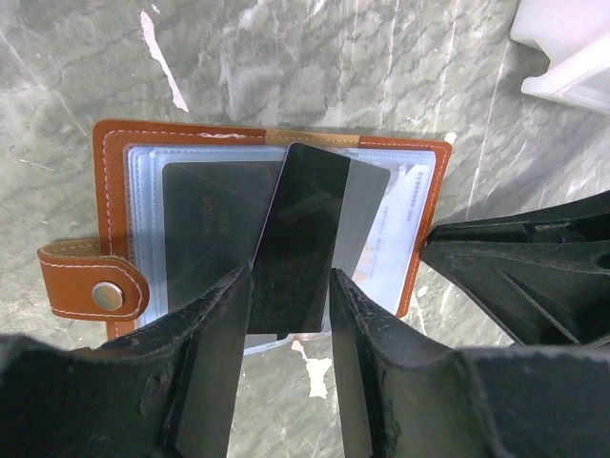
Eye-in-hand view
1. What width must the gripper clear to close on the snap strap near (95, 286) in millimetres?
Approximately 30 mm.
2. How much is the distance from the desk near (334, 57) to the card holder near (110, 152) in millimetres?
Approximately 89 mm.
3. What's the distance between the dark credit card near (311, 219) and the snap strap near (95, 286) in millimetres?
Approximately 84 mm.
